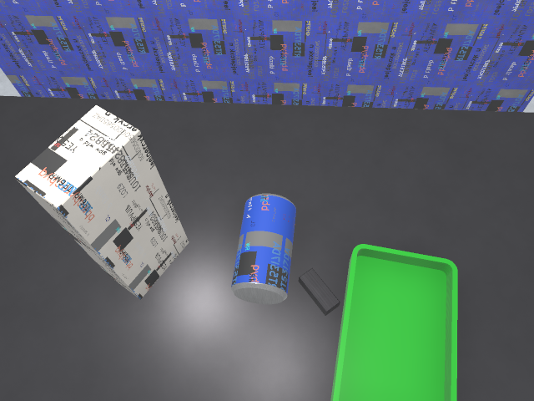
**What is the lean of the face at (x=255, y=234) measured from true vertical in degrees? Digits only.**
71

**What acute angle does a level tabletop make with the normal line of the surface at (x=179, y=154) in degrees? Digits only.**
90

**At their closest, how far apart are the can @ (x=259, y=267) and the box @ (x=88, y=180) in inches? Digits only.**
3

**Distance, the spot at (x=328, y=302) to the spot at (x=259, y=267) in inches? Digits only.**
4

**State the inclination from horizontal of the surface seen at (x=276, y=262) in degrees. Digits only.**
33

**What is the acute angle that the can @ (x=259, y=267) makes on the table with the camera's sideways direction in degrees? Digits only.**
83

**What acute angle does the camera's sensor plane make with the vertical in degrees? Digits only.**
60

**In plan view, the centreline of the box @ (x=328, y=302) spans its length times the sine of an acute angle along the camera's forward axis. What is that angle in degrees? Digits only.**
55

